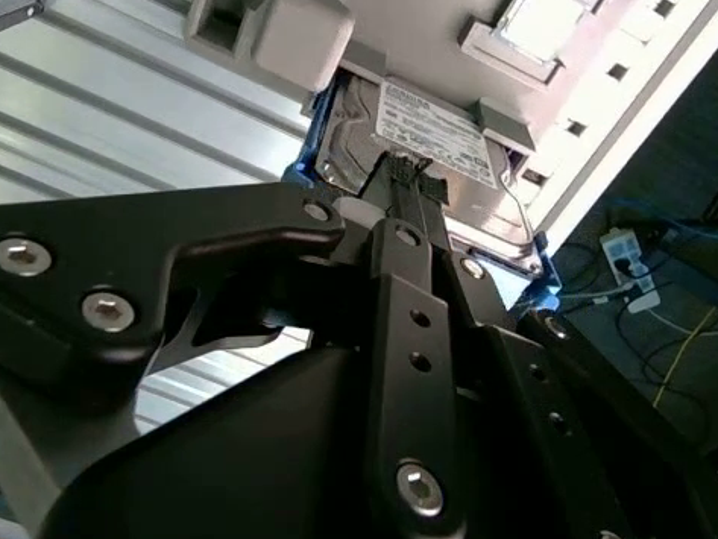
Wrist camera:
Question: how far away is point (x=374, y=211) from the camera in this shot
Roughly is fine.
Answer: 5 inches

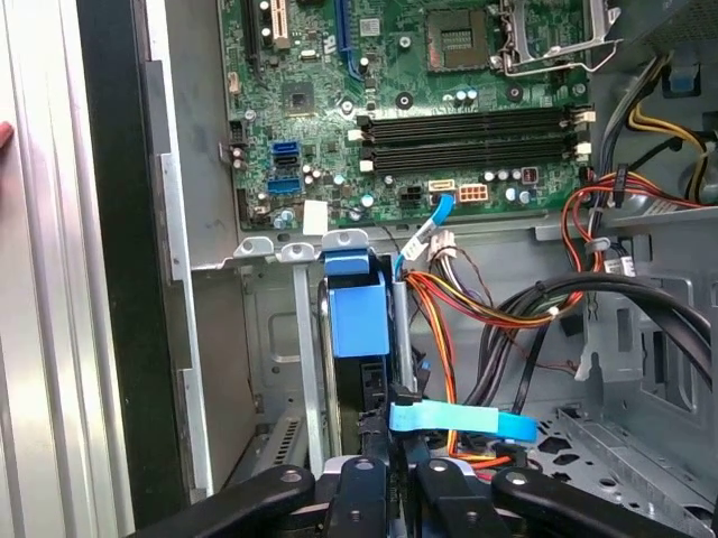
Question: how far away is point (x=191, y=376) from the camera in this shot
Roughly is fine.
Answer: 7 inches

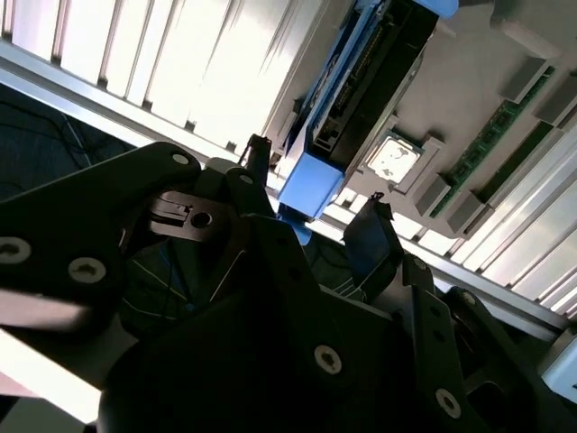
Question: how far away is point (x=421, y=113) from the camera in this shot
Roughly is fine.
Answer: 11 inches

